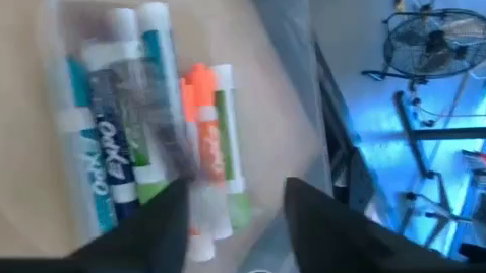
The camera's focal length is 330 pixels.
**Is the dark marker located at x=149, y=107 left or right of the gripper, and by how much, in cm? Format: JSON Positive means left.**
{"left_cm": 4.2}

